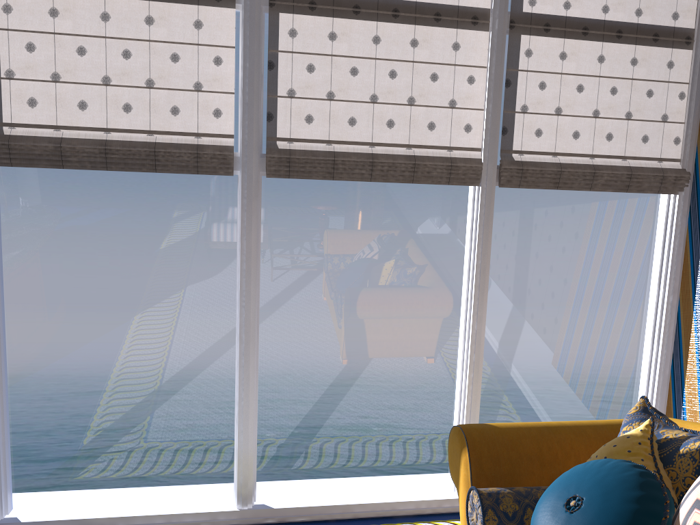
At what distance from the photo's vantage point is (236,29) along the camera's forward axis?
91.5ft

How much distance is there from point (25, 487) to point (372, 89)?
78.1 ft

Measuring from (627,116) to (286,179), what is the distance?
75.9 ft

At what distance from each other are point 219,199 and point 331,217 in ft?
15.8

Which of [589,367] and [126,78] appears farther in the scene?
[589,367]

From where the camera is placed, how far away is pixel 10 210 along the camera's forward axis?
22.3 metres

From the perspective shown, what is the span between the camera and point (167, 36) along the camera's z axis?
3451mm

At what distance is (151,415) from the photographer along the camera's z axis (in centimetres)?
2347

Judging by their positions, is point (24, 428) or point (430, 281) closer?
point (24, 428)

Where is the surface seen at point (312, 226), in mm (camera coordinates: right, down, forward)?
(-2174, -1829, 26190)

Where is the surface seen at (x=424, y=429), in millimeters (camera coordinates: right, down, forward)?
(2662, 6991, 26382)

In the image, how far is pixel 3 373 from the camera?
3632 millimetres

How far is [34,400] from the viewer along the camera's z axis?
21.8m

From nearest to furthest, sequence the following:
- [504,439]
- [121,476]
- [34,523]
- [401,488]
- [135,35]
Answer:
1. [504,439]
2. [135,35]
3. [34,523]
4. [401,488]
5. [121,476]

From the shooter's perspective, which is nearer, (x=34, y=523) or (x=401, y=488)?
(x=34, y=523)

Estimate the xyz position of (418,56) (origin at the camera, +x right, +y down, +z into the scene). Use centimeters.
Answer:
(34, -130, 371)

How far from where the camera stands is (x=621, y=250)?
89.5 ft

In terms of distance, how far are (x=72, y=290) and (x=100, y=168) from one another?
21187 millimetres

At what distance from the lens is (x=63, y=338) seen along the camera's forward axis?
2219cm

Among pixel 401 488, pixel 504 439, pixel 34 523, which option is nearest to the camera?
pixel 504 439

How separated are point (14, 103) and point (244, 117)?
1254 millimetres

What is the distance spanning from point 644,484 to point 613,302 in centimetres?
2738

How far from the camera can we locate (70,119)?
342 cm
